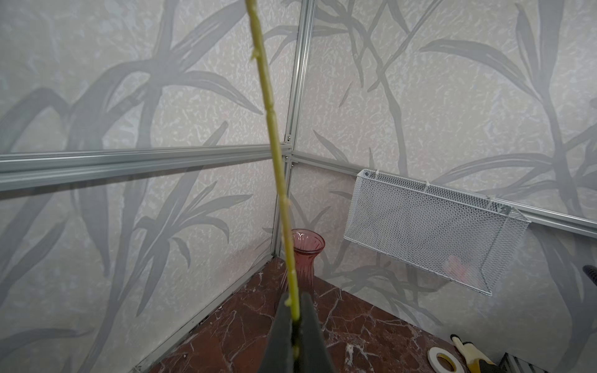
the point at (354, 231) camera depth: 23.8in
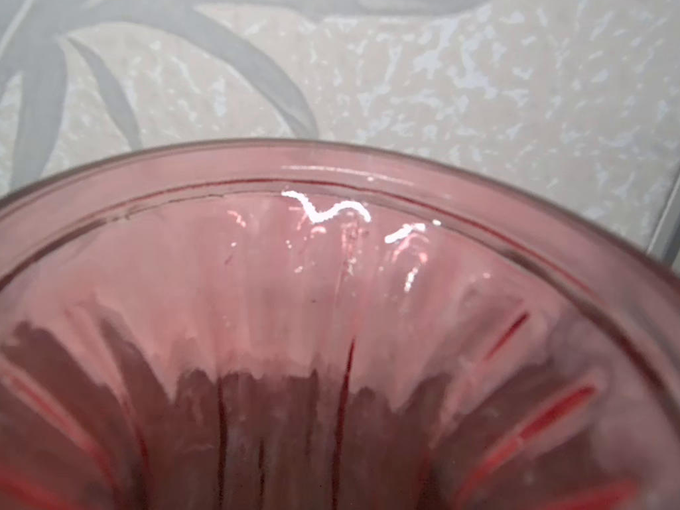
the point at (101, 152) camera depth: 11.5in
